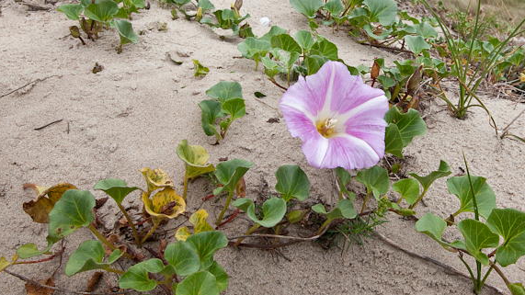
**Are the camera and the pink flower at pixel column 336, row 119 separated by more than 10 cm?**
Yes.

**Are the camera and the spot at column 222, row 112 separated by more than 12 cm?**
Yes.

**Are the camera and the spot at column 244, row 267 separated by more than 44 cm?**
No.

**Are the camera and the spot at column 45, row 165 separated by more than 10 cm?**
Yes.

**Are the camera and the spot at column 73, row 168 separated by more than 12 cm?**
Yes.

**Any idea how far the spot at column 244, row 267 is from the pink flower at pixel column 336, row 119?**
7.6 cm.

